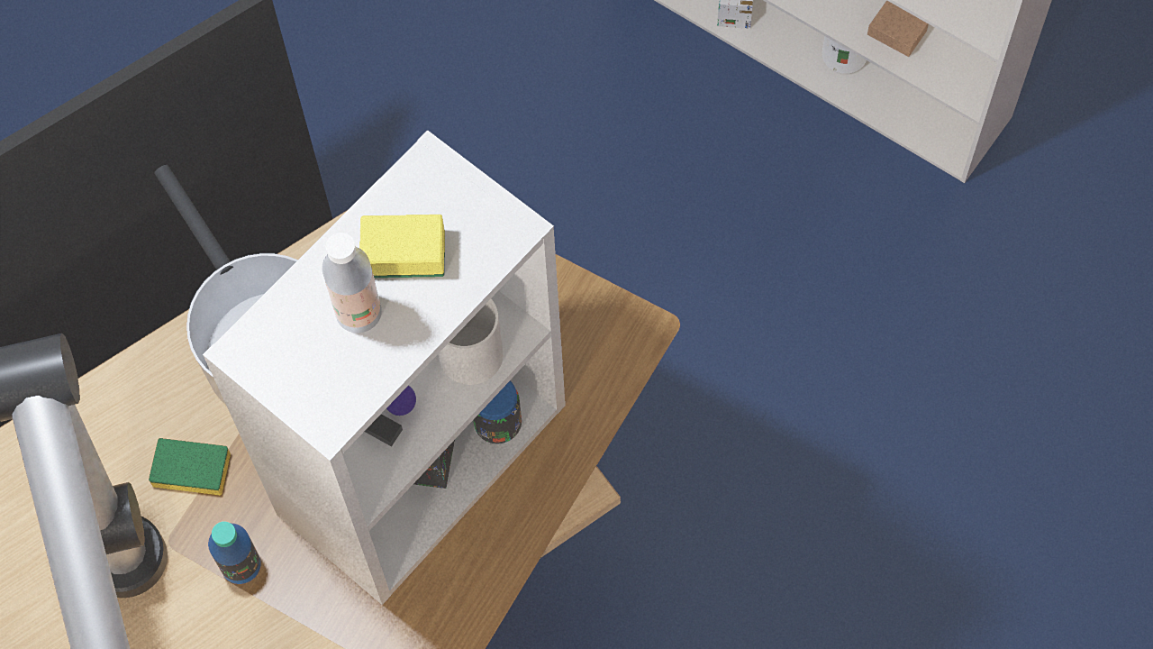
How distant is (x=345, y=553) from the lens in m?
2.63

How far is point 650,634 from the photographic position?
3.50 metres

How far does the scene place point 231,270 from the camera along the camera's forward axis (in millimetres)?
2834

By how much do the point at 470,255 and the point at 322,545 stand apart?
0.57 meters

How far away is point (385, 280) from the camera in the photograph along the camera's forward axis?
2332 mm

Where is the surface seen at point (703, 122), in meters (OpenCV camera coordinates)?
(0.238, -0.377, 3.896)

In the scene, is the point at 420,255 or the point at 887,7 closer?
the point at 420,255

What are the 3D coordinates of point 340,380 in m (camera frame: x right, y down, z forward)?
(-0.259, 0.062, 2.283)

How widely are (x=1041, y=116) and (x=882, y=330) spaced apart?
539mm

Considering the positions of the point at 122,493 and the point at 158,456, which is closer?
the point at 122,493

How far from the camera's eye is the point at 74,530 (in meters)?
2.34

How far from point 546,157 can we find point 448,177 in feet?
4.91

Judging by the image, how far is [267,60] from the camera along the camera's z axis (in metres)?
3.08

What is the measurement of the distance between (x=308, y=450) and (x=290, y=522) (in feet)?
1.62

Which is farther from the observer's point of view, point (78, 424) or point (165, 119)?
point (165, 119)

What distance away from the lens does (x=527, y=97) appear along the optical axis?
3.92 m

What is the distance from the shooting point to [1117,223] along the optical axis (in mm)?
3793
